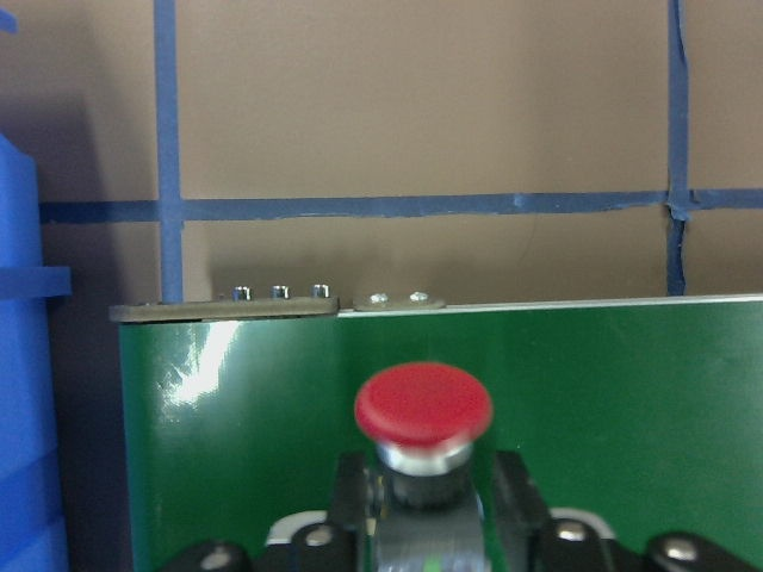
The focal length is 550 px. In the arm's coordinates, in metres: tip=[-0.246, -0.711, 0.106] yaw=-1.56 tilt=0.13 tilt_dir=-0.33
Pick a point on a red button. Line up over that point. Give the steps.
Red button: pixel (417, 405)
Going straight down, the gripper lands at: (427, 486)
Gap right in the picture ~ -0.002 m
Gap up in the picture ~ 0.022 m
Picture right, in the arm's axes = (cos(yaw), sin(yaw)) = (cos(-1.56), sin(-1.56)) = (0.011, -1.000)
Picture up, in the arm's axes = (-sin(yaw), cos(yaw)) = (1.000, 0.011)
Move = gap right * picture right + gap up * picture up = -0.002 * (0.011, -1.000) + 0.022 * (1.000, 0.011) = (0.022, 0.002) m
New position = tip + move = (-0.246, -0.711) + (0.022, 0.002) = (-0.224, -0.709) m
Distance to move = sqrt(0.022**2 + 0.002**2) = 0.022 m
Already lined up (within 0.02 m)? 0.022 >= 0.02, so no
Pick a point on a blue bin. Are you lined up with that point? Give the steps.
Blue bin: pixel (32, 535)
Going straight down, the gripper lands at: (427, 486)
Gap right in the picture ~ -0.158 m
Gap up in the picture ~ -0.043 m
Picture right, in the arm's axes = (cos(yaw), sin(yaw)) = (cos(-1.56), sin(-1.56)) = (0.011, -1.000)
Picture up, in the arm's axes = (-sin(yaw), cos(yaw)) = (1.000, 0.011)
Move = gap right * picture right + gap up * picture up = -0.158 * (0.011, -1.000) + (-0.043) * (1.000, 0.011) = (-0.045, 0.158) m
New position = tip + move = (-0.246, -0.711) + (-0.045, 0.158) = (-0.291, -0.553) m
Distance to move = sqrt((-0.045)**2 + 0.158**2) = 0.164 m
Lined up (within 0.02 m)? 0.164 >= 0.02, so no
